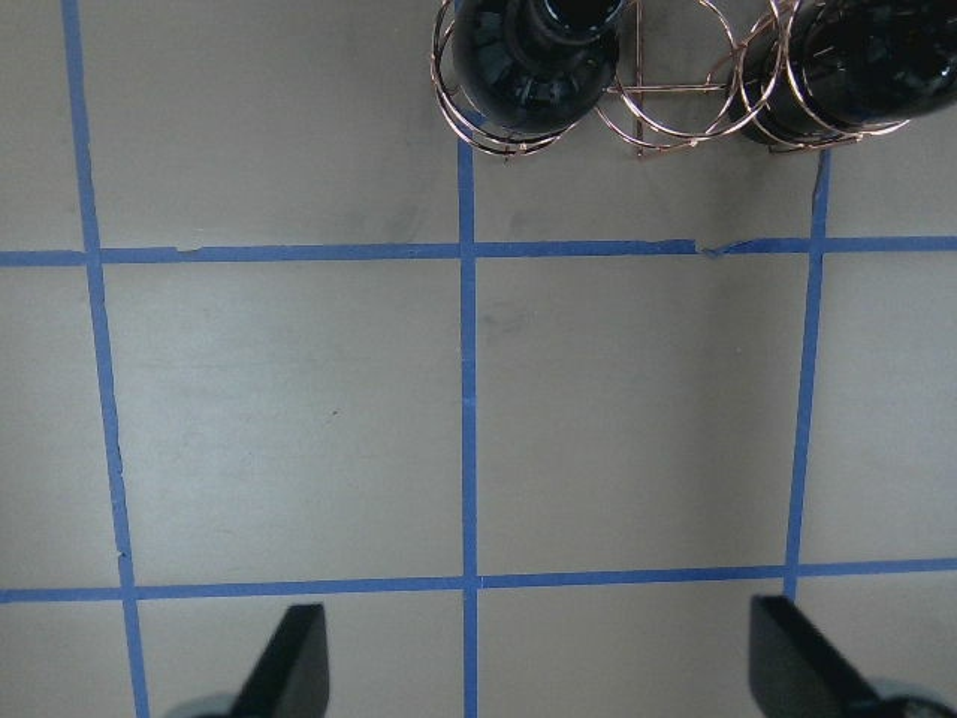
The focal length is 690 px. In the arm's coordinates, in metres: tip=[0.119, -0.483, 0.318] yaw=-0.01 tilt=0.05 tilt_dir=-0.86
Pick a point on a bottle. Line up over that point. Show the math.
Bottle: at (536, 60)
Spot straight below the gripper: (485, 384)
Offset right in the image ≈ 0.014 m
Offset up in the image ≈ 0.158 m
Image right, in the arm's axes = (cos(yaw), sin(yaw)) = (cos(-0.01), sin(-0.01)) = (1.000, -0.010)
Image up, in the arm's axes = (-sin(yaw), cos(yaw)) = (0.010, 1.000)
Move = offset right × image right + offset up × image up = 0.014 × (1.000, -0.010) + 0.158 × (0.010, 1.000) = (0.016, 0.158) m
New position = tip + move = (0.119, -0.483) + (0.016, 0.158) = (0.135, -0.325) m
Distance to move = √(0.016² + 0.158²) = 0.159 m
Lined up before the move (within 0.02 m)? 0.159 ≥ 0.02, so no
